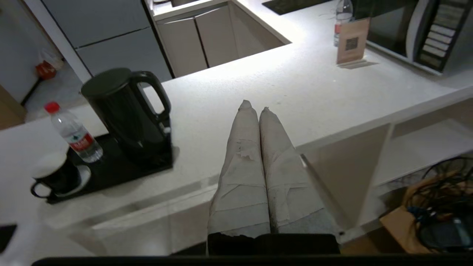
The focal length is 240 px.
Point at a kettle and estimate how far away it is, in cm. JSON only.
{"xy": [112, 92], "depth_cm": 55.9}
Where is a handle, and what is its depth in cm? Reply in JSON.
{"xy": [145, 77], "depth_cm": 58.6}
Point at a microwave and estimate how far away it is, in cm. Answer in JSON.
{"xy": [421, 29], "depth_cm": 71.0}
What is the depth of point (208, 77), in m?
0.963
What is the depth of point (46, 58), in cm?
407.4
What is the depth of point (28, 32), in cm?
379.0
